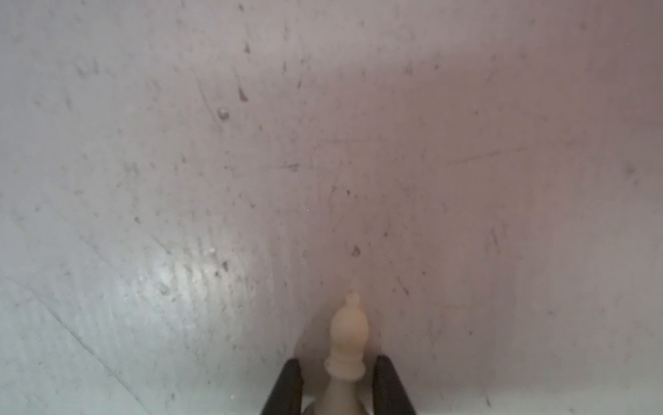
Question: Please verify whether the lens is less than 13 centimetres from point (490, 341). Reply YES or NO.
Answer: YES

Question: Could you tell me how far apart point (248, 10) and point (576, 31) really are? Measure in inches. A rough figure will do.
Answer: 3 inches

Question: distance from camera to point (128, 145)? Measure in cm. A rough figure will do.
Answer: 8 centimetres

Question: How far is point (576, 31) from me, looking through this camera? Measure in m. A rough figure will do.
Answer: 0.07 metres

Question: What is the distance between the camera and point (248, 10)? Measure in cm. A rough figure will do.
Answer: 7 centimetres

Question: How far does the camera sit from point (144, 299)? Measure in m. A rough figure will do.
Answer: 0.10 metres

